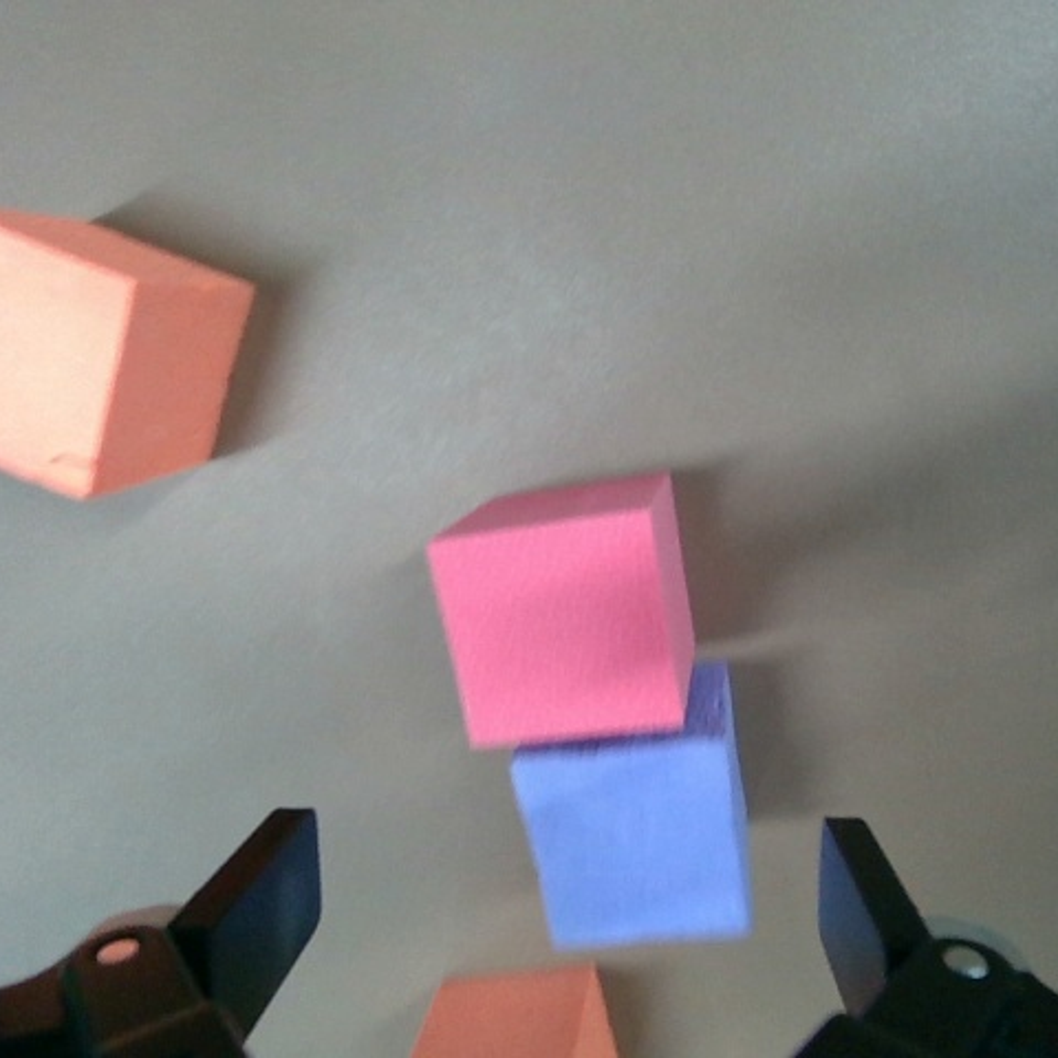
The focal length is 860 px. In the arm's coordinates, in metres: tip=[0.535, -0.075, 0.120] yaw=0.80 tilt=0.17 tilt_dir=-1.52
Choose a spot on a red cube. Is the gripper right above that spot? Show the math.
Red cube: pixel (563, 607)
Where the gripper would land: (615, 715)
Error right in the picture ≈ -0.012 m
Error up in the picture ≈ 0.031 m
Picture right, in the arm's axes = (cos(yaw), sin(yaw)) = (cos(0.80), sin(0.80)) = (0.697, 0.717)
Picture up, in the arm's axes = (-sin(yaw), cos(yaw)) = (-0.717, 0.697)
Move = error right × picture right + error up × picture up = -0.012 × (0.697, 0.717) + 0.031 × (-0.717, 0.697) = (-0.031, 0.013) m
Goal = tip + move = (0.535, -0.075) + (-0.031, 0.013) = (0.504, -0.062) m
Distance to move = √((-0.031)² + 0.013²) = 0.034 m
Lined up (within 0.02 m)? 0.034 ≥ 0.02, so no
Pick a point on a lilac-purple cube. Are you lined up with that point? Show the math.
Lilac-purple cube: pixel (638, 834)
Where the gripper would land: (615, 715)
Error right in the picture ≈ 0.006 m
Error up in the picture ≈ -0.036 m
Picture right, in the arm's axes = (cos(yaw), sin(yaw)) = (cos(0.80), sin(0.80)) = (0.697, 0.717)
Picture up, in the arm's axes = (-sin(yaw), cos(yaw)) = (-0.717, 0.697)
Move = error right × picture right + error up × picture up = 0.006 × (0.697, 0.717) + (-0.036) × (-0.717, 0.697) = (0.030, -0.021) m
Goal = tip + move = (0.535, -0.075) + (0.030, -0.021) = (0.565, -0.096) m
Distance to move = √(0.030² + (-0.021)²) = 0.037 m
Lined up (within 0.02 m)? 0.037 ≥ 0.02, so no
